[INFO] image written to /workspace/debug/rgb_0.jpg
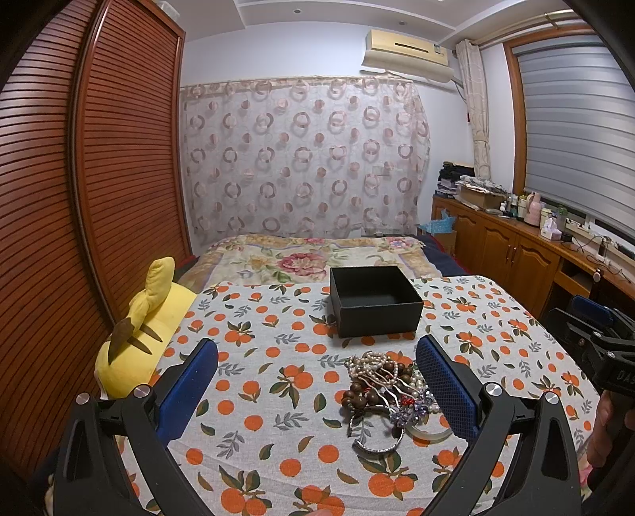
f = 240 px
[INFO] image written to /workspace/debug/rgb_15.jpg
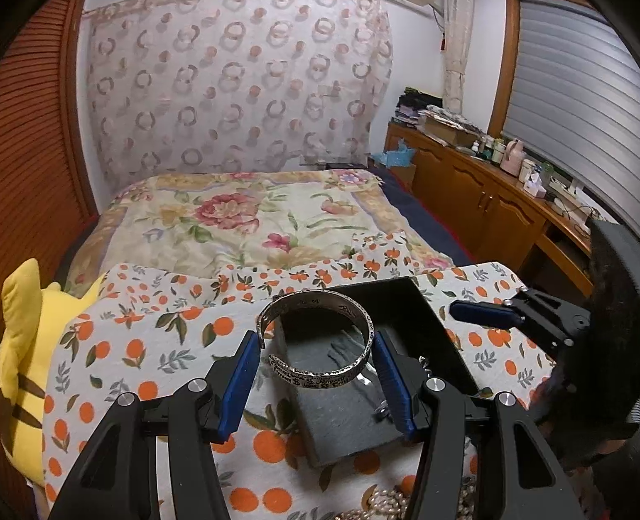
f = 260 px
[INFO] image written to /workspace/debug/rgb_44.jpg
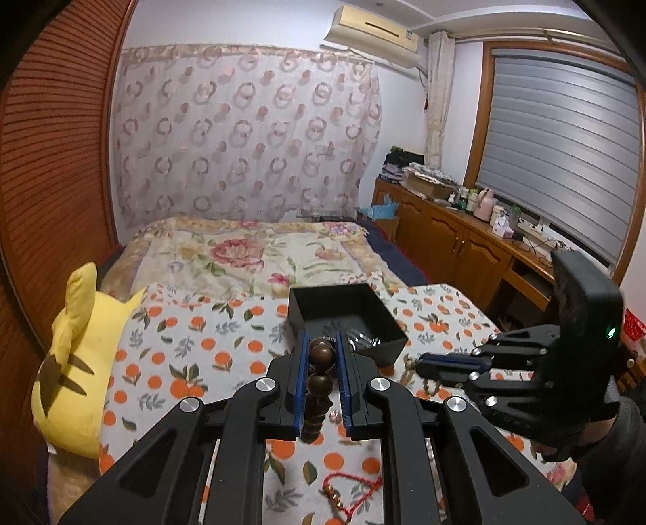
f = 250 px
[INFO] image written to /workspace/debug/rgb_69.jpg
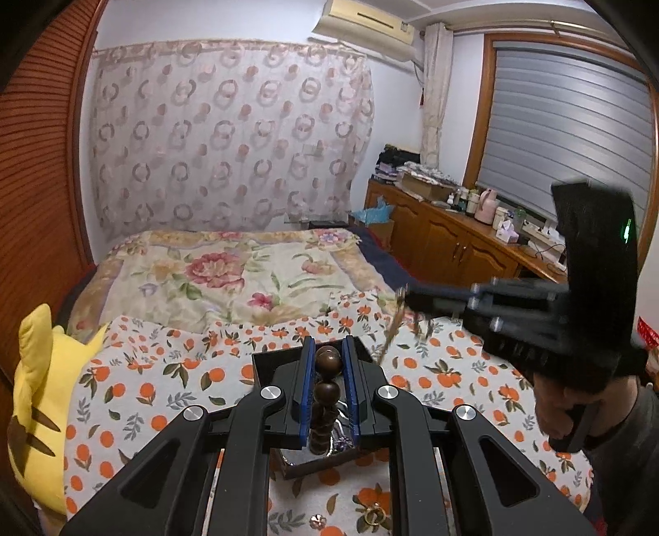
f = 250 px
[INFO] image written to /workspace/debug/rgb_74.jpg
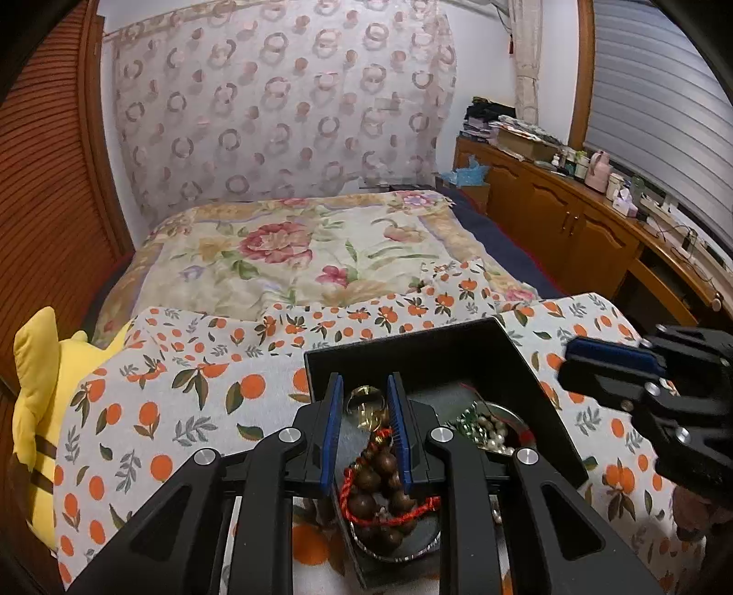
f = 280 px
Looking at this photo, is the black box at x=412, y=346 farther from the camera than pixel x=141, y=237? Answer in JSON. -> {"value": false}
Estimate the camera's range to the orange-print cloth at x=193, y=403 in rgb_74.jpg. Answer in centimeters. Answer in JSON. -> {"value_cm": 17.9}
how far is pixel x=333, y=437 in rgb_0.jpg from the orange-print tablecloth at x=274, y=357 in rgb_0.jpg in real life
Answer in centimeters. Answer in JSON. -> {"value_cm": 14.3}
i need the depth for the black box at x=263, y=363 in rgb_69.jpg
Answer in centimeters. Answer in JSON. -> {"value_cm": 25.5}
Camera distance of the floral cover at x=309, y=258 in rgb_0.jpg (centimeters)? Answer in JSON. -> {"value_cm": 134.3}
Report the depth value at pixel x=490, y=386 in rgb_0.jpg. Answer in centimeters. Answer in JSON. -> {"value_cm": 6.0}
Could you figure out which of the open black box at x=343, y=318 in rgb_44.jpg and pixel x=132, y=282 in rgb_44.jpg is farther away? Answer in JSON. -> {"value": "pixel x=132, y=282 in rgb_44.jpg"}
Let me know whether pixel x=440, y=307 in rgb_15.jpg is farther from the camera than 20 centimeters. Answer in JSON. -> {"value": true}
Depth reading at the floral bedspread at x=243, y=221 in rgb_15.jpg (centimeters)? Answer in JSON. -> {"value_cm": 88.7}
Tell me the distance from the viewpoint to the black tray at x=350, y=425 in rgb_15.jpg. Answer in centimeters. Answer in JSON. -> {"value_cm": 16.9}
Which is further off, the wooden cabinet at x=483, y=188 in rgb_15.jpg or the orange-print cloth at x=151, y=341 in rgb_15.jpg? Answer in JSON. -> {"value": "wooden cabinet"}
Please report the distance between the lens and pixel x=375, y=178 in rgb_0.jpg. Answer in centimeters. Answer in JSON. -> {"value_cm": 210.6}
